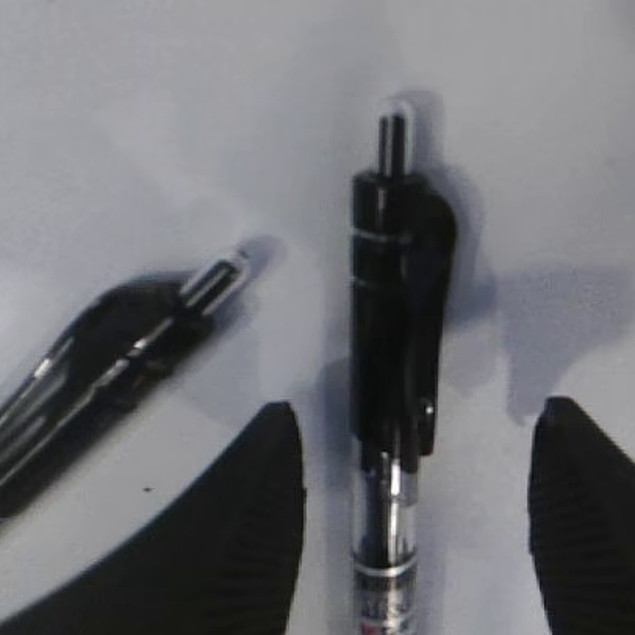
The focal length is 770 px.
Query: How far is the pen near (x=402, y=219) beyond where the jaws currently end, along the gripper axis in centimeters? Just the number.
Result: 0.8
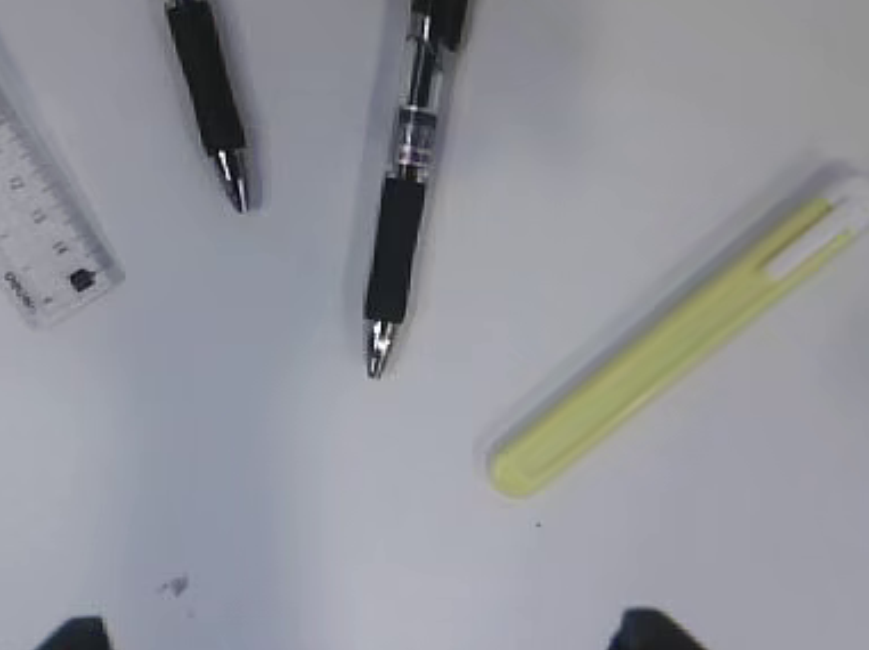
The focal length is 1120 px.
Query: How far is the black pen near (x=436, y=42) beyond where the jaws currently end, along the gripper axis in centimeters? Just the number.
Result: 20.8
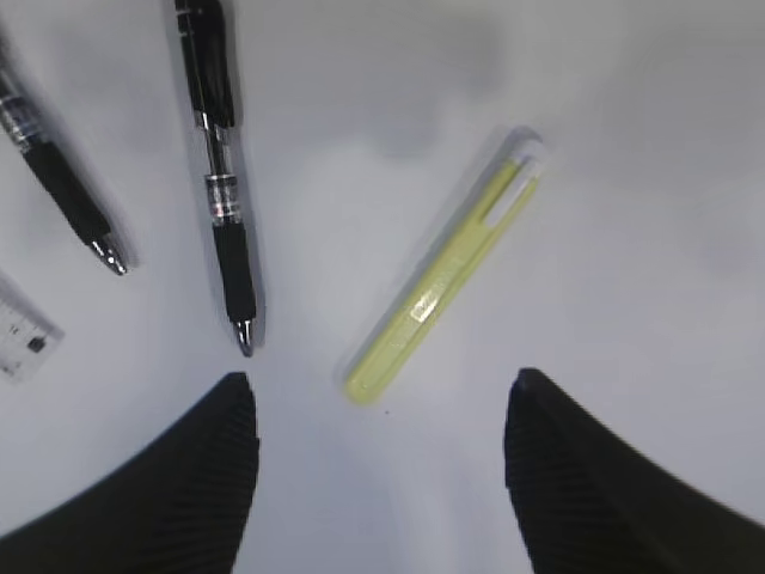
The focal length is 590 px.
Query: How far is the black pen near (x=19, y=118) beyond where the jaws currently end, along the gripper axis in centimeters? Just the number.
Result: 11.8
